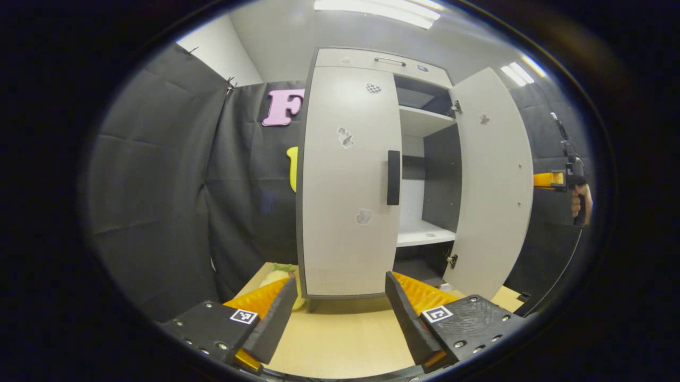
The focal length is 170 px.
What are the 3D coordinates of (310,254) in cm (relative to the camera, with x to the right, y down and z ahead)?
(-8.0, 20.2, 45.9)

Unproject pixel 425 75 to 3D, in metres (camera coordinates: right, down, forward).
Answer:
(0.336, -0.518, 0.436)

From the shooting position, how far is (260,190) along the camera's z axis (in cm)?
93.0

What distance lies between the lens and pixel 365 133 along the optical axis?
1.450 feet

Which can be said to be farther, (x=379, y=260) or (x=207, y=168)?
(x=207, y=168)

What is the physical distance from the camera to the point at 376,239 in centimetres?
46.5

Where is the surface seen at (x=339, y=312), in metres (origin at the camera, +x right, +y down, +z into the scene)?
(0.005, 0.545, 0.531)

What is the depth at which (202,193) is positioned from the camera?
806mm

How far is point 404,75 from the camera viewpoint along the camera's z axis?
0.435m

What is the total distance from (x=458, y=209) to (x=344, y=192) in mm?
426

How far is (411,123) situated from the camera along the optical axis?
0.552m

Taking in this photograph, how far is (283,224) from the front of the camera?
962 mm

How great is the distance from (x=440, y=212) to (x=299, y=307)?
2.412 feet

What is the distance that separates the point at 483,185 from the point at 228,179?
1.223 meters

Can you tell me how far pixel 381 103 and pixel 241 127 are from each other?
2.959 ft

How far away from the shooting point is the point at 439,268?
0.538m

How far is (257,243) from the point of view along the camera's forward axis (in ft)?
3.123

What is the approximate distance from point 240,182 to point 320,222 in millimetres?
724

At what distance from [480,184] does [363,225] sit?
0.394 m

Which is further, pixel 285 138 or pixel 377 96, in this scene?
pixel 285 138

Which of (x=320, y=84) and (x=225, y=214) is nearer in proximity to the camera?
(x=320, y=84)
